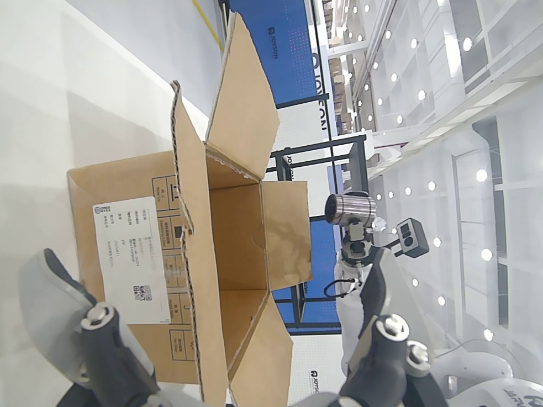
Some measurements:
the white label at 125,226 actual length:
5.0 in
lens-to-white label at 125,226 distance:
10.4 in
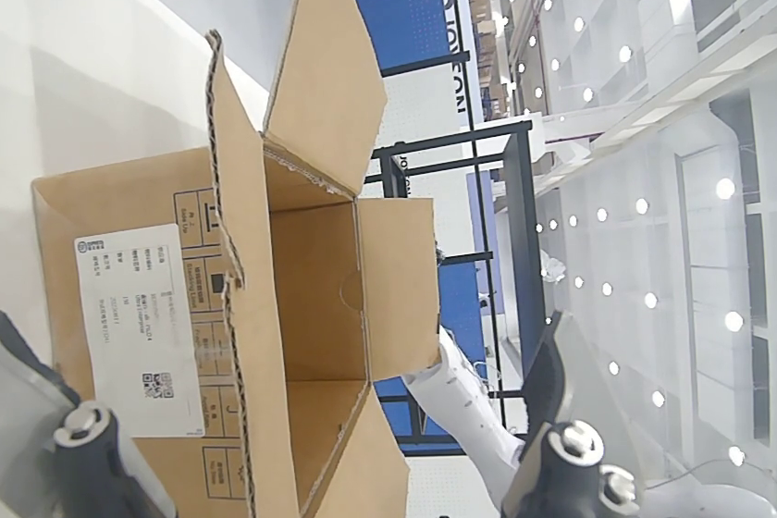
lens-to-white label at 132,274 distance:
10.4 in
